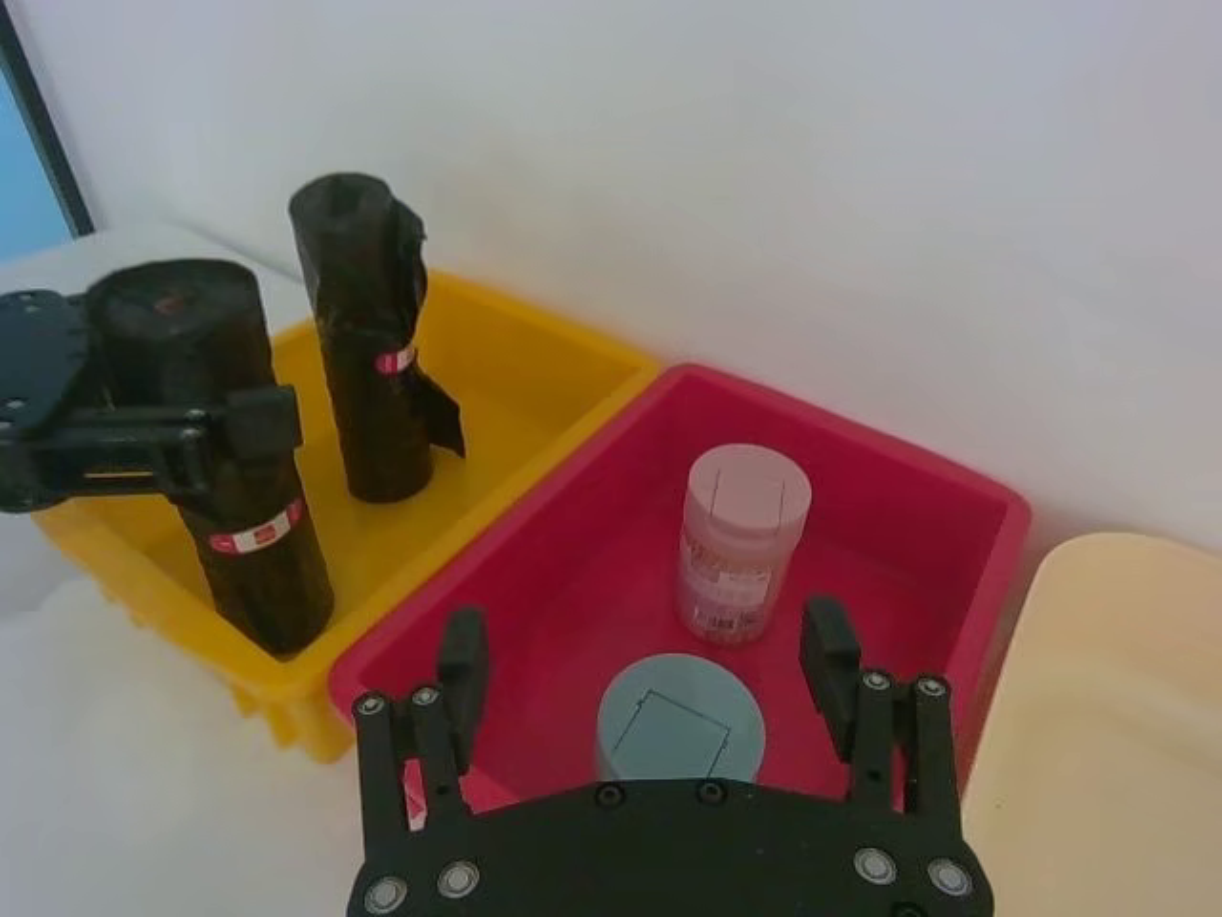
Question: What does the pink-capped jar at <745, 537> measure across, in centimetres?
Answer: 4.6

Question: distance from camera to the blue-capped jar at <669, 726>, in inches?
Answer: 8.6

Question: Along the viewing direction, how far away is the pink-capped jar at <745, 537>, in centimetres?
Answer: 28.8

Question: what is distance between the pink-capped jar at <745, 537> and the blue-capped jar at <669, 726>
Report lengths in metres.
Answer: 0.091

